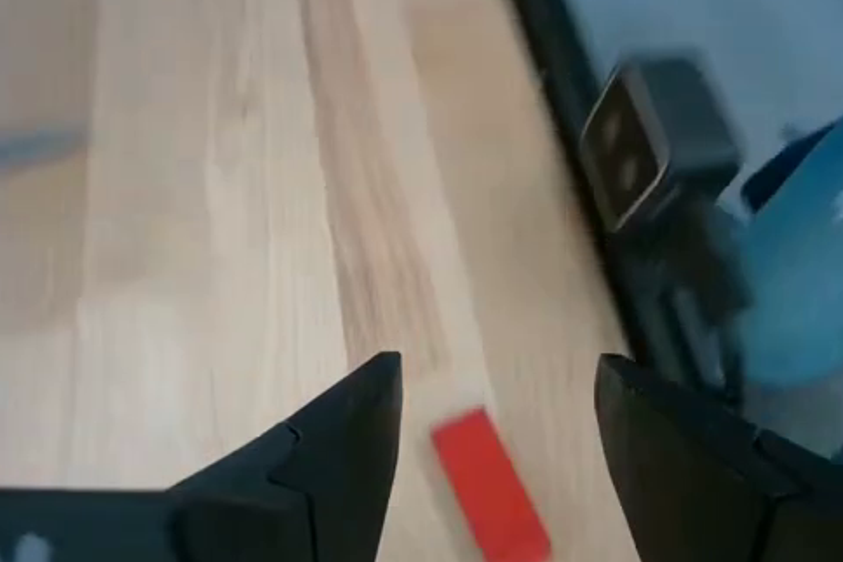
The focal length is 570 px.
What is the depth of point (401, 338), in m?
0.20
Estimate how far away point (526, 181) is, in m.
0.23
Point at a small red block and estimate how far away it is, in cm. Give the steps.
Pixel: (490, 496)
Endpoints: (460, 507), (521, 481)
Size in pixels = √((521 - 460)² + (507 - 481)²) = 66 px
Physical size ≈ 2.1 cm
Distance = focal length × physical size / size in pixels = 570 × 2.1 / 66 = 18.1 cm
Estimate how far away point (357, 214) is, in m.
0.22
